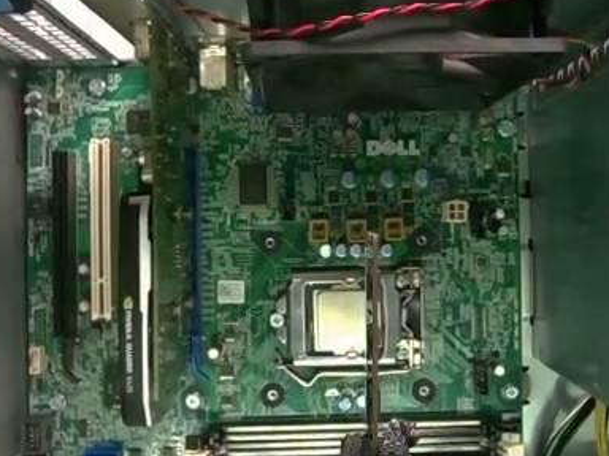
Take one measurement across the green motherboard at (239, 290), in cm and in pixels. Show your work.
Actual size ≈ 24.2 cm
Edges: (29, 290), (517, 290)
Apparent size = 517 − 29 = 488 px
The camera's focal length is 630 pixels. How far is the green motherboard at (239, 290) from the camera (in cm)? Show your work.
Distance from the camera = focal length × actual size ÷ apparent size = 630 × 24.2 ÷ 488 = 31.2 cm
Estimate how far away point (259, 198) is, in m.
0.310
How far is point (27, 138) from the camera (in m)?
0.309
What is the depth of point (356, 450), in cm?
15.0
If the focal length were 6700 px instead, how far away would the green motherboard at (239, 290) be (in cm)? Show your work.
Distance from the camera = focal length × actual size ÷ apparent size = 6700 × 24.2 ÷ 488 = 332.3 cm
